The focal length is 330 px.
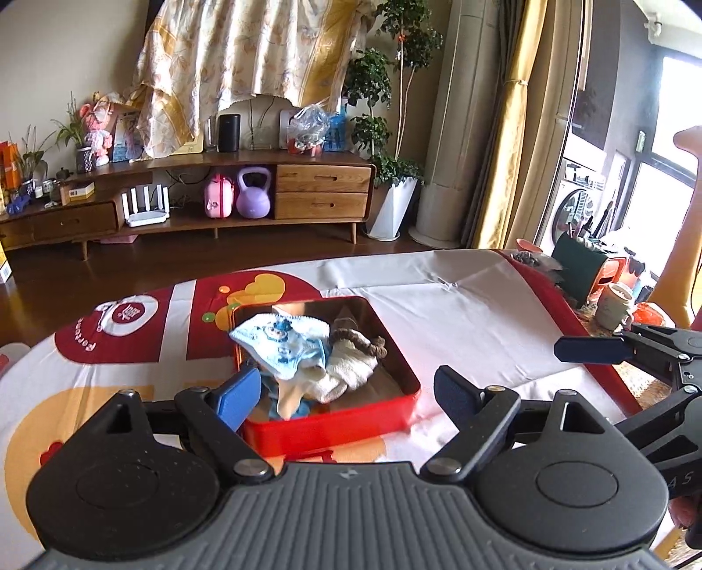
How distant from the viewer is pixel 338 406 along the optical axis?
13.40 inches

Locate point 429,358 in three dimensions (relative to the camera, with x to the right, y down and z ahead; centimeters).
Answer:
(11.6, 9.3, 44.6)

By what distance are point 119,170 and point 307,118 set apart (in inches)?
38.87

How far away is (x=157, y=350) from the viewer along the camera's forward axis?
0.385 m

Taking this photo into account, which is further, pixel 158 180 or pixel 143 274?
pixel 158 180

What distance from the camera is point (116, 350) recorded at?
36.8cm

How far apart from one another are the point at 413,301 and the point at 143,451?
1.738 ft

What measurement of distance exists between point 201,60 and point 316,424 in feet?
5.667

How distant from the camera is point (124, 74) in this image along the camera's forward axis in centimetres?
114.2

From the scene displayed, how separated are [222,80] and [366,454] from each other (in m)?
1.686

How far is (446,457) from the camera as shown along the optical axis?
6.3cm

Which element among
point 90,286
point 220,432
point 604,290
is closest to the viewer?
point 220,432

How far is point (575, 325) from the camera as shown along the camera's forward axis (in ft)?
1.619

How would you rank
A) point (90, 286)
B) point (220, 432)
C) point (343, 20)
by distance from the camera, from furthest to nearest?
point (343, 20) → point (90, 286) → point (220, 432)

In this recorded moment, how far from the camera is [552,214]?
1.690 meters

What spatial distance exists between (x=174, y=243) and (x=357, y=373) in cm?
161.5

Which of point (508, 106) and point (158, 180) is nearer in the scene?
point (508, 106)

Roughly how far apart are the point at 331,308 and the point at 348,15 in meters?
1.759

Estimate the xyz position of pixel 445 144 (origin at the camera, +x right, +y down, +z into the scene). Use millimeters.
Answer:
(552, -833, 1669)

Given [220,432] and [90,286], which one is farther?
[90,286]

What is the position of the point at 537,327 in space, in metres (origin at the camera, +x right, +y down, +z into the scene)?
(0.340, 0.064, 0.514)

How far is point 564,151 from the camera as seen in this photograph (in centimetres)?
139.2

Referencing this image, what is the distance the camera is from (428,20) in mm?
1267
